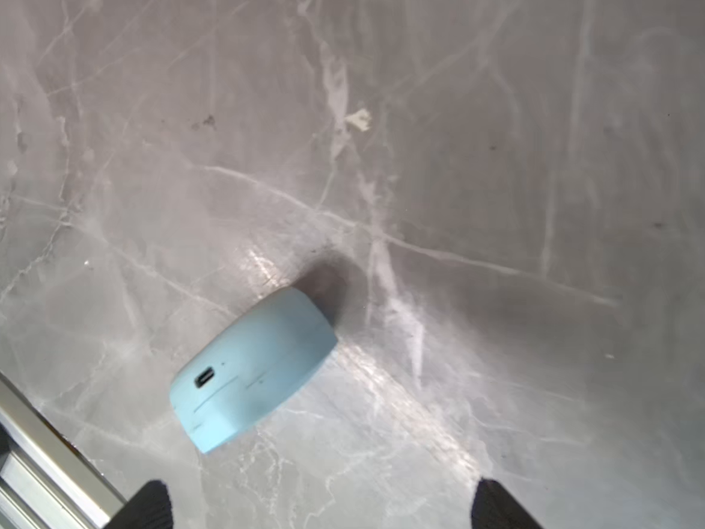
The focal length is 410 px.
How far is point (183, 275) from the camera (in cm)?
15.9
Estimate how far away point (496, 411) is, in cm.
13.5
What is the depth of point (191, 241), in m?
0.154
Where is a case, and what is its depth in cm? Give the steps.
Position in the image: (253, 367)
Edge pixels: (182, 427), (320, 309)
Apparent size = sqrt((320 - 182)**2 + (427 - 309)**2) = 182 px
Physical size ~ 5.4 cm
Depth = focal length * physical size / apparent size = 410 * 5.4 / 182 = 12.2 cm
